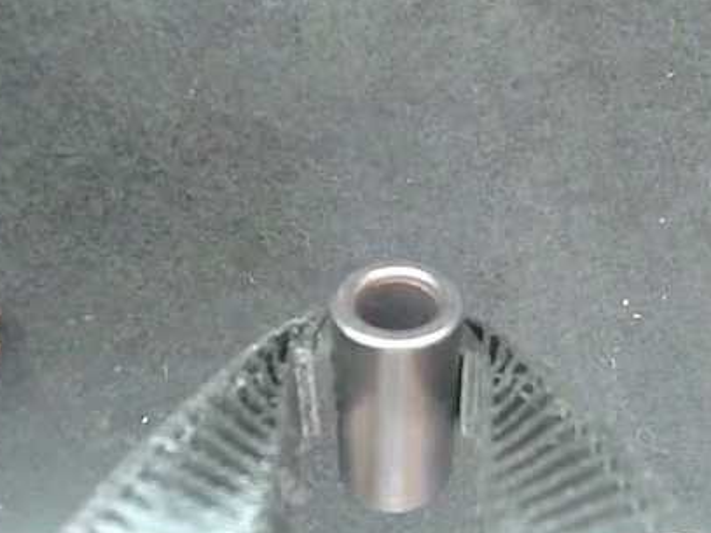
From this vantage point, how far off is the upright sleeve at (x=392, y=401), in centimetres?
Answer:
11.8 centimetres.
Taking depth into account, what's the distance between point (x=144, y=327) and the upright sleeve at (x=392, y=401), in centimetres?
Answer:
8.4 centimetres.
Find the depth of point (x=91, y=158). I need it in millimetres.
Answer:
177 millimetres.
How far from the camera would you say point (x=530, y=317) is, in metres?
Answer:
0.176 metres.
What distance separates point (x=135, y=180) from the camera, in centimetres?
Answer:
17.7 centimetres.
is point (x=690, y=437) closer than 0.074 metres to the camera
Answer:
No.
